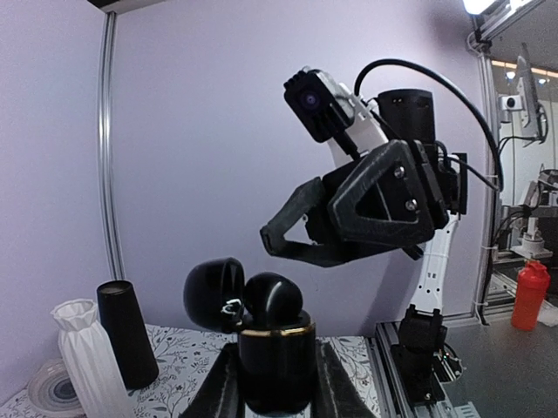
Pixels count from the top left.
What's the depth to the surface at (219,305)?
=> 7.1 cm
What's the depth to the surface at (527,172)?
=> 57.8 cm
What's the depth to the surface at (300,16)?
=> 63.5 cm
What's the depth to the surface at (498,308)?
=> 66.2 cm
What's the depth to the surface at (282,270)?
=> 72.0 cm
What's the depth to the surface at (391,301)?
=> 69.7 cm
